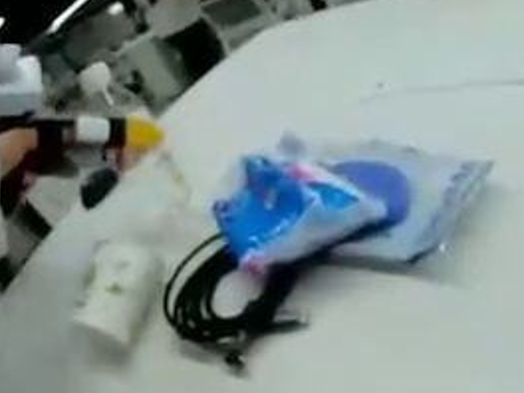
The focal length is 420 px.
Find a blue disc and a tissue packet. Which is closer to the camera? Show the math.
Blue disc: at (382, 181), depth ≈ 32.2 cm
Tissue packet: at (330, 211), depth ≈ 26.5 cm
Comparison: 26.5 < 32.2
Closer: tissue packet
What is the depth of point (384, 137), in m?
0.388
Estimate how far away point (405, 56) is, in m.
0.519
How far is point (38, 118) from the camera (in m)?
0.293
